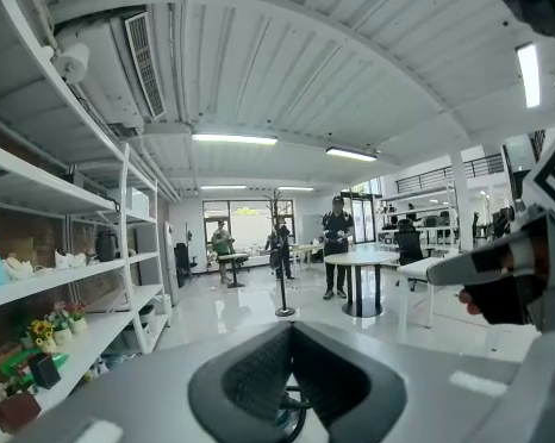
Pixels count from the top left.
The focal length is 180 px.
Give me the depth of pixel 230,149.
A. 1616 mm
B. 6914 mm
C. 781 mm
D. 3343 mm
D.
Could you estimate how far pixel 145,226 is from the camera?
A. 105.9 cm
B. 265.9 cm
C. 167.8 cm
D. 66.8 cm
B.
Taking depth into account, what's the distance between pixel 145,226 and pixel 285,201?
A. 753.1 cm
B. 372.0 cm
B.
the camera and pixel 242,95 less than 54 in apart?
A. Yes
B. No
B.
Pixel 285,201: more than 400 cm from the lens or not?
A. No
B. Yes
B.
